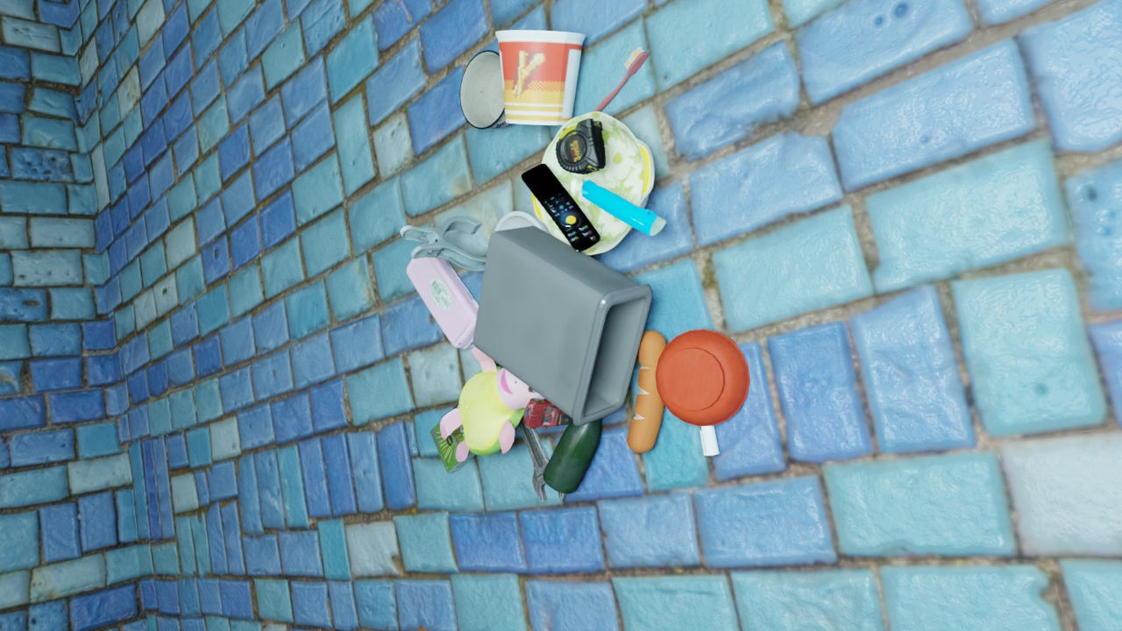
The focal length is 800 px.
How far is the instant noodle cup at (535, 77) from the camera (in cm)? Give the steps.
Edge pixels: (540, 30), (540, 125)
Physical span parallel to the image plane ≈ 13.4 cm
Span in pixels = 125 - 30 = 95 px
Distance from the camera = focal length · physical span / span in pixels = 800 · 13.4 / 95 = 112.8 cm
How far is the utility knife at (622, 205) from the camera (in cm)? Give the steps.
Edge pixels: (581, 189), (662, 229)
Physical span parallel to the image plane ≈ 11.5 cm
Span in pixels = √((662 - 581)² + (229 - 189)²) = 90 px
Distance from the camera = focal length · physical span / span in pixels = 800 · 11.5 / 90 = 102.2 cm
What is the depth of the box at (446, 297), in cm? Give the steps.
Edge pixels: (413, 257), (471, 345)
Physical span parallel to the image plane ≈ 17.6 cm
Span in pixels = √((471 - 413)² + (345 - 257)²) = 105 px
Distance from the camera = focal length · physical span / span in pixels = 800 · 17.6 / 105 = 134.1 cm
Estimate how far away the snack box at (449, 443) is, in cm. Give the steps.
Edge pixels: (440, 421), (459, 469)
Physical span parallel to the image plane ≈ 8.7 cm
Span in pixels = √((459 - 440)² + (469 - 421)²) = 52 px
Distance from the camera = focal length · physical span / span in pixels = 800 · 8.7 / 52 = 133.8 cm
